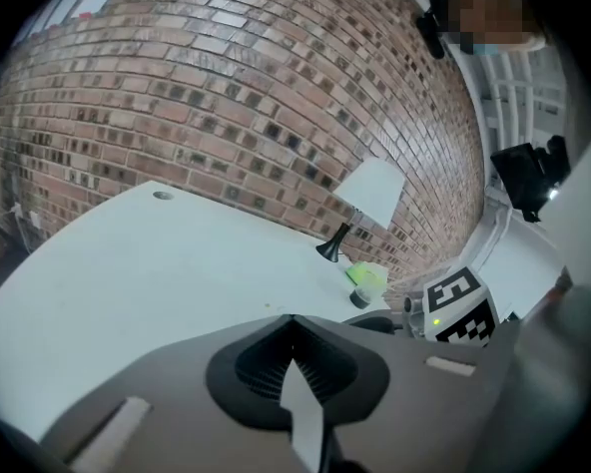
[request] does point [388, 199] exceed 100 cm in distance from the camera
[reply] No
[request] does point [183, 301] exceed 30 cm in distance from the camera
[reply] No
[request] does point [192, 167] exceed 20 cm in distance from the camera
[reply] Yes
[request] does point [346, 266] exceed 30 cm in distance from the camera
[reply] Yes
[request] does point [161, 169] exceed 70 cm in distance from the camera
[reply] No
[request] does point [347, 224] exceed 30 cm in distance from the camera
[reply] Yes
